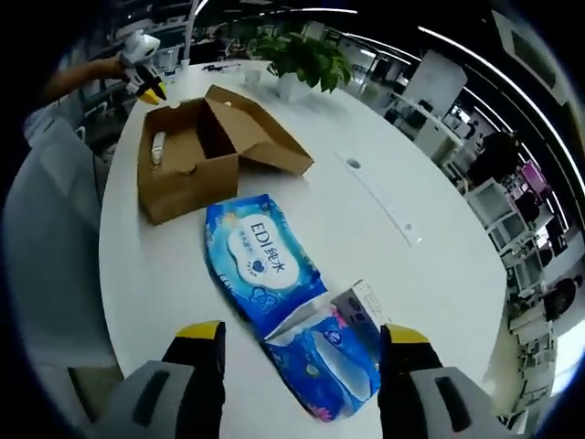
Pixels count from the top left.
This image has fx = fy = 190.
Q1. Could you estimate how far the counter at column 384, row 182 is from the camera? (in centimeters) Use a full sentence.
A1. Relative to the camera, the counter at column 384, row 182 sits at a depth of 46.9 centimeters.

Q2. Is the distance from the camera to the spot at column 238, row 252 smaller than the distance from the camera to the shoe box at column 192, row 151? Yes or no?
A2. yes

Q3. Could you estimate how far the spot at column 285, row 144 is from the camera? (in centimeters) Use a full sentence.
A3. The spot at column 285, row 144 sits 39.1 centimeters from the camera.

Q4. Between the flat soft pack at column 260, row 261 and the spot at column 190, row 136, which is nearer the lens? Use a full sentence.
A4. Looking at the spot at column 190, row 136 and the flat soft pack at column 260, row 261, what sits nearer the lens is the flat soft pack at column 260, row 261.

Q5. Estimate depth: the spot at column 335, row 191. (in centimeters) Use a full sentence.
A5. The camera is separated from the spot at column 335, row 191 by 39.0 centimeters.

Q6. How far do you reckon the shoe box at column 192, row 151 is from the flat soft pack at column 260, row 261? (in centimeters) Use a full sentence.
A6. Taking depth into account, the shoe box at column 192, row 151 and the flat soft pack at column 260, row 261 are 31.0 centimeters apart.

